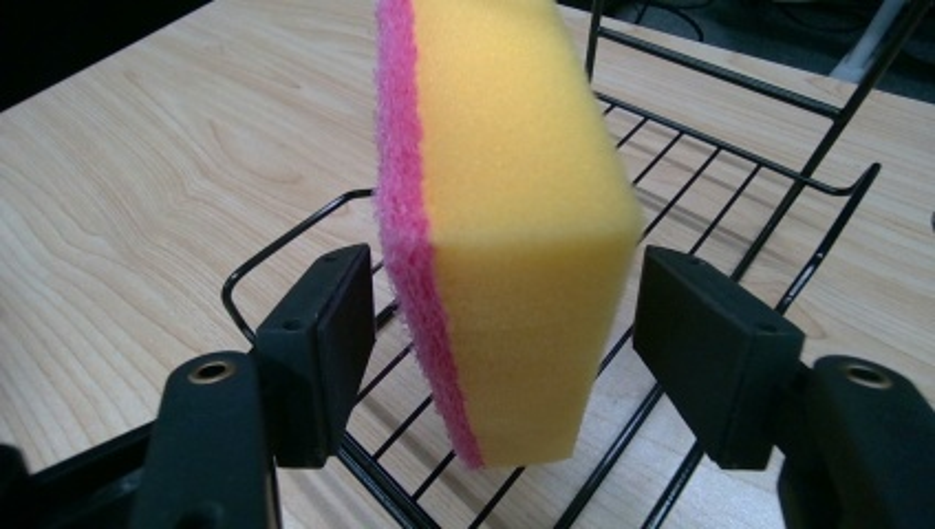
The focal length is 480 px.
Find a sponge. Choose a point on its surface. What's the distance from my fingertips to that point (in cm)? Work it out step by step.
Where the fingertips would meet: at (504, 292), depth ≈ 11.2 cm
Sponge: at (510, 219), depth ≈ 5.2 cm
Forward = object depth - fingertip depth = 5.2 - 11.2 = -6.0 cm
Right of the fingertips ≈ -0.4 cm
Down from the fingertips ≈ -1.1 cm
Straight-line distance = sqrt(forward^2 + right^2 + down^2) = sqrt((-6.0)^2 + (-0.4)^2 + (-1.1)^2) = 6.1 cm
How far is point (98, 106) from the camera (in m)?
0.341
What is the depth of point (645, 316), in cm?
10.2
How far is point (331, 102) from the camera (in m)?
0.315
